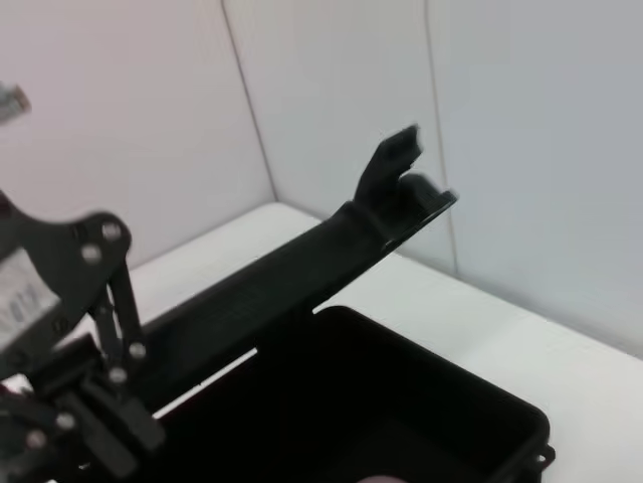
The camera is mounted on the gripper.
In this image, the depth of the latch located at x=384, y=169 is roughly 292 millimeters.
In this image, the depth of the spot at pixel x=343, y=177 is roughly 845 millimeters.
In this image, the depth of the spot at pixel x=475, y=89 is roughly 557 millimeters.
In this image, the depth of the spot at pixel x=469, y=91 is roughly 565 millimeters.
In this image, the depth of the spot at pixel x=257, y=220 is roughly 1017 millimeters.
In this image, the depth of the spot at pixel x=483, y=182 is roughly 605 millimeters.
